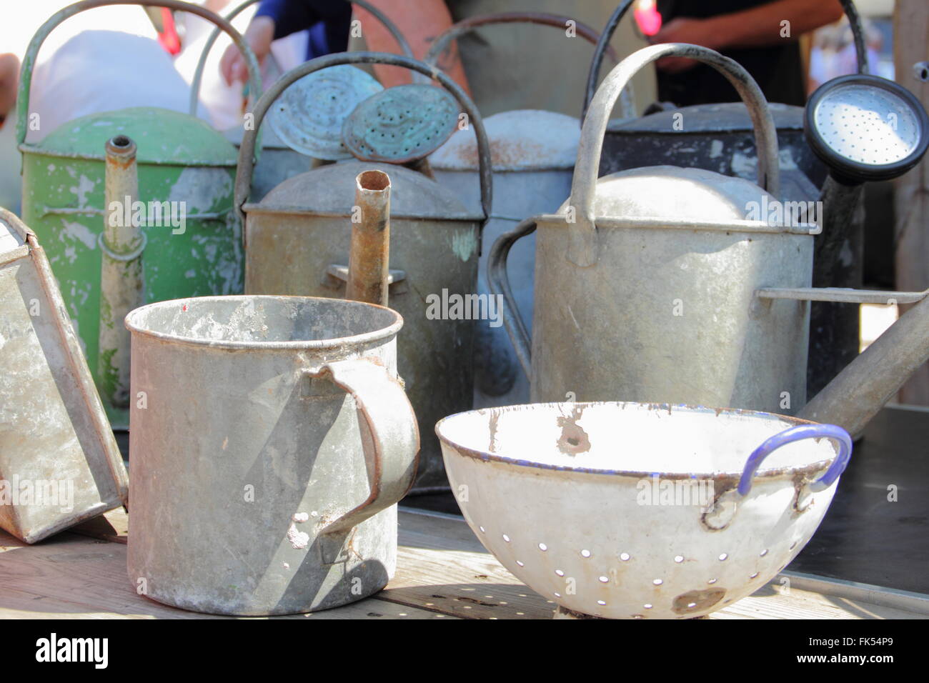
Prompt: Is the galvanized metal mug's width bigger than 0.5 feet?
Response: yes

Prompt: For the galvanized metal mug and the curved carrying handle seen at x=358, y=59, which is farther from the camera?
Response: the curved carrying handle

